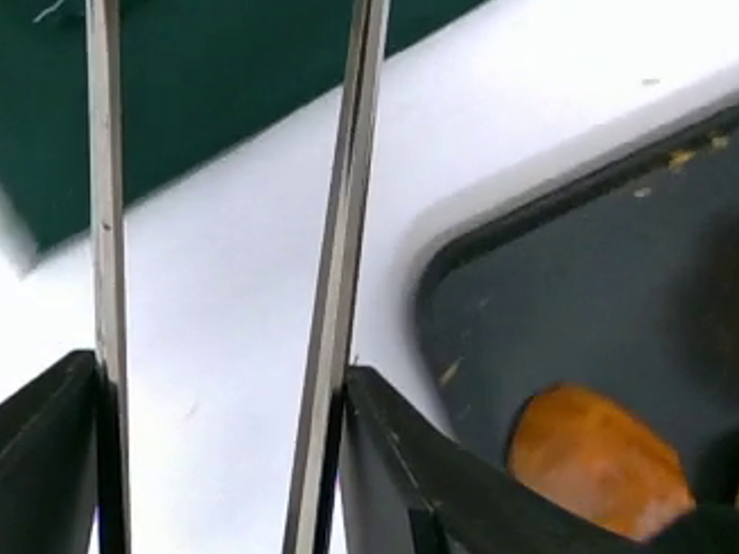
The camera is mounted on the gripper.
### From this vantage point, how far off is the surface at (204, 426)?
345mm

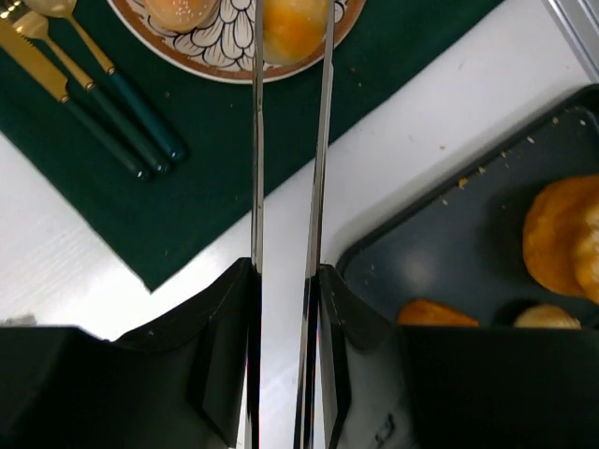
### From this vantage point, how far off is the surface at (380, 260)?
337mm

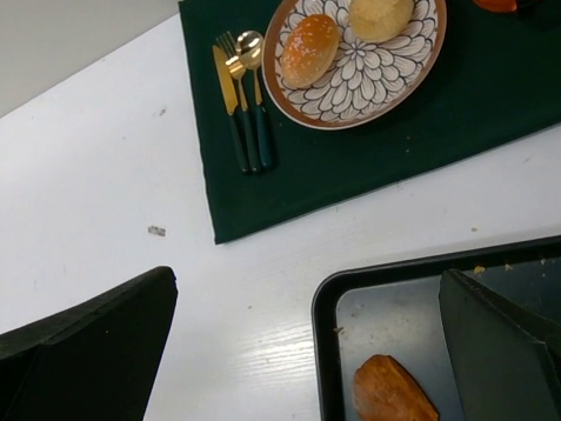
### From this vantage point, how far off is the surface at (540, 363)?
70mm

